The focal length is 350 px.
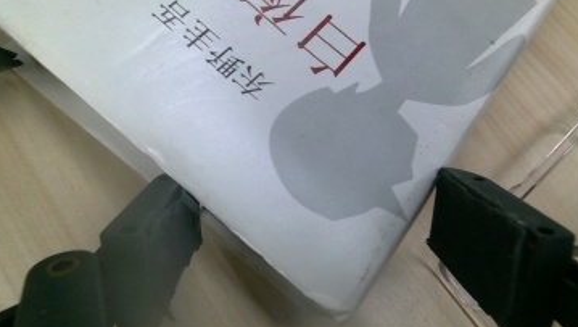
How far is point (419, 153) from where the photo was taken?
0.089 metres

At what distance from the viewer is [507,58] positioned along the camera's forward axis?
0.340ft

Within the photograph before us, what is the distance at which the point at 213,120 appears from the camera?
0.266 ft

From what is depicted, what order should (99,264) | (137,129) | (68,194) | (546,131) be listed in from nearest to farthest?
1. (99,264)
2. (137,129)
3. (68,194)
4. (546,131)

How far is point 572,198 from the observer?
0.490ft

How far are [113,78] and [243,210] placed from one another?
42 millimetres

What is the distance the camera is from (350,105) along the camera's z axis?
0.087 m

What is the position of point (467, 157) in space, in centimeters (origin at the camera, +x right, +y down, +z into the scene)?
(7.5, -0.3, 14.8)

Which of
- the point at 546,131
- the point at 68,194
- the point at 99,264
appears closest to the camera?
the point at 99,264

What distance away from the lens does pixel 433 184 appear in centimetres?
9.0

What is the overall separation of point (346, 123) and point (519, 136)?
0.367 ft

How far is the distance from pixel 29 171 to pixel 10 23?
60 mm

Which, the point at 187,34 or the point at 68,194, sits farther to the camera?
the point at 68,194

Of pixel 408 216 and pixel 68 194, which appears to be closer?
pixel 408 216

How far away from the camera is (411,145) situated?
0.089 m

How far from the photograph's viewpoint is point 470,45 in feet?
0.331

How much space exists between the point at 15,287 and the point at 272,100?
101 millimetres

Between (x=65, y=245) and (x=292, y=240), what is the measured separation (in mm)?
84

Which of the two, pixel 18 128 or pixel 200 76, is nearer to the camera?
pixel 200 76

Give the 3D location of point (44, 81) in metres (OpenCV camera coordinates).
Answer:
(-0.092, -0.031, 0.130)

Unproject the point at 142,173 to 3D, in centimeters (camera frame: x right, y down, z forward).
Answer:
(-5.2, 0.3, 12.3)

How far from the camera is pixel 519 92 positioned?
163mm

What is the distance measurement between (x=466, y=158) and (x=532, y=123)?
0.041m
